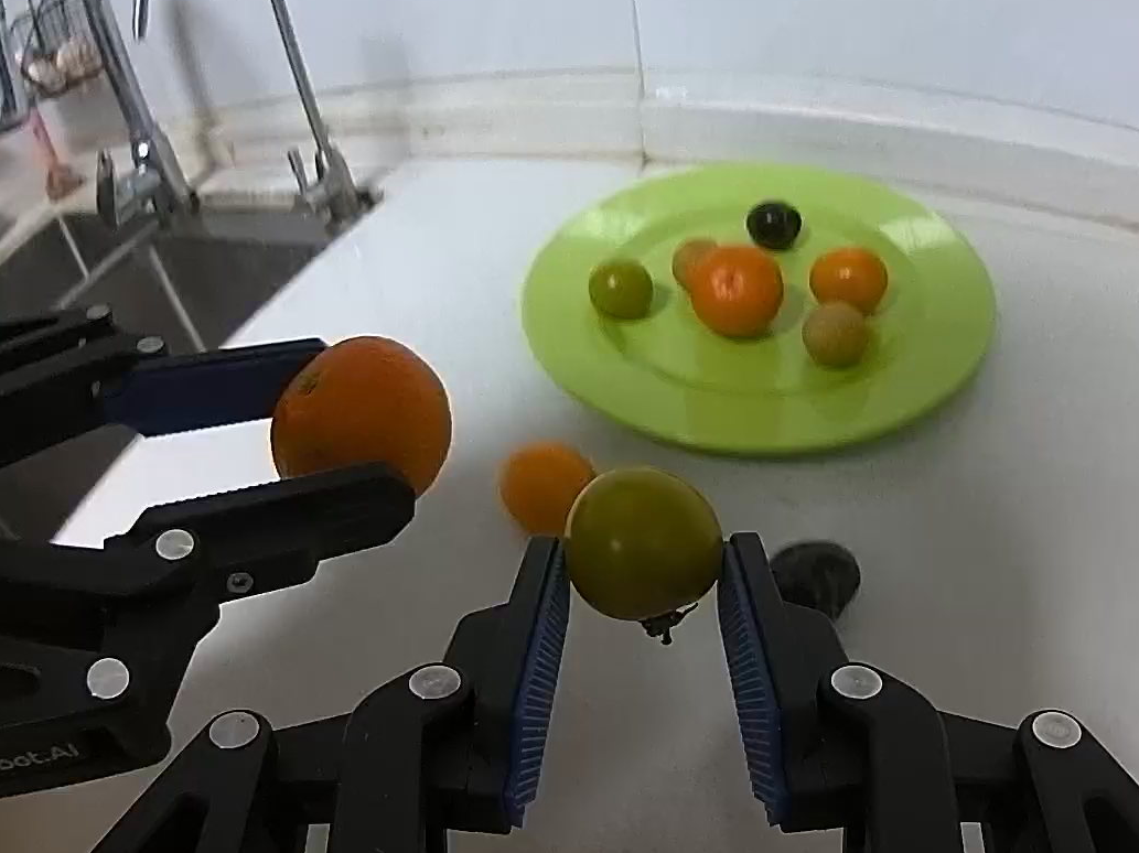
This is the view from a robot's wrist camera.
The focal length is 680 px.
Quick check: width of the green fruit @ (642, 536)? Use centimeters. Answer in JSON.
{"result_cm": 2.6}

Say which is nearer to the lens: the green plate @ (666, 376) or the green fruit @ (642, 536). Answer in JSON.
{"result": "green fruit"}

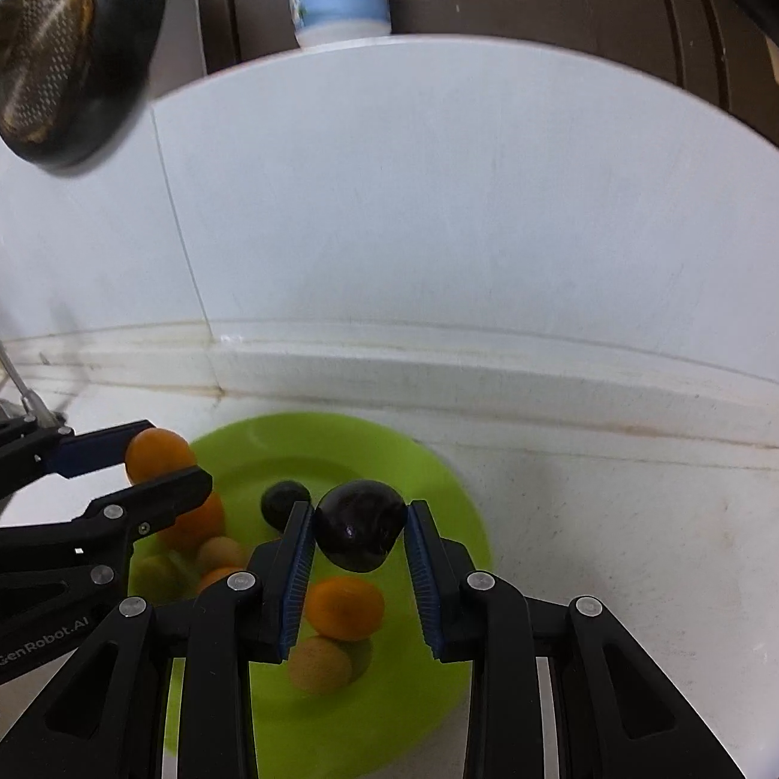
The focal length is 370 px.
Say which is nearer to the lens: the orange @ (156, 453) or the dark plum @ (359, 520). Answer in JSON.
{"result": "dark plum"}

